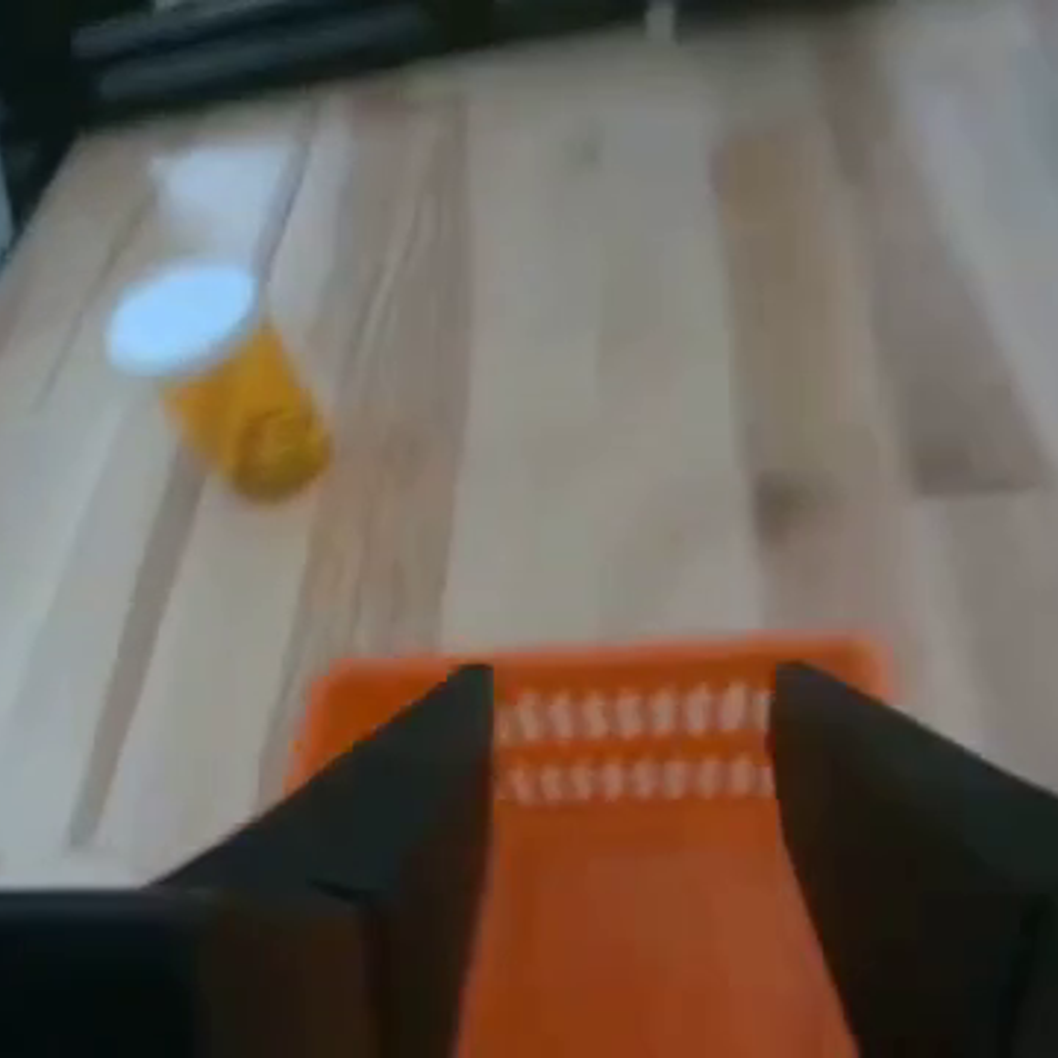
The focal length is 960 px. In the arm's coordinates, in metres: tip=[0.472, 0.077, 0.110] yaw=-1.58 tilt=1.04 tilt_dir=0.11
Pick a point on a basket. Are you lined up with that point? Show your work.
Basket: at (648, 956)
Spot straight below the gripper: (707, 963)
Offset right in the image ≈ -0.012 m
Offset up in the image ≈ 0.002 m
Image right, in the arm's axes = (cos(yaw), sin(yaw)) = (cos(-1.58), sin(-1.58)) = (-0.009, -1.000)
Image up, in the arm's axes = (-sin(yaw), cos(yaw)) = (1.000, -0.009)
Move = offset right × image right + offset up × image up = -0.012 × (-0.009, -1.000) + 0.002 × (1.000, -0.009) = (0.002, 0.012) m
Goal = tip + move = (0.472, 0.077) + (0.002, 0.012) = (0.474, 0.089) m
Distance to move = √(0.002² + 0.012²) = 0.012 m
Lined up (within 0.02 m)? 0.012 < 0.02, so yes
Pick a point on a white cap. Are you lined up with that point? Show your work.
White cap: at (183, 318)
Spot straight below the gripper: (707, 963)
Offset right in the image ≈ -0.125 m
Offset up in the image ≈ 0.160 m
Image right, in the arm's axes = (cos(yaw), sin(yaw)) = (cos(-1.58), sin(-1.58)) = (-0.009, -1.000)
Image up, in the arm's axes = (-sin(yaw), cos(yaw)) = (1.000, -0.009)
Move = offset right × image right + offset up × image up = -0.125 × (-0.009, -1.000) + 0.160 × (1.000, -0.009) = (0.161, 0.124) m
Goal = tip + move = (0.472, 0.077) + (0.161, 0.124) = (0.633, 0.201) m
Distance to move = √(0.161² + 0.124²) = 0.203 m
Lined up (within 0.02 m)? 0.203 ≥ 0.02, so no
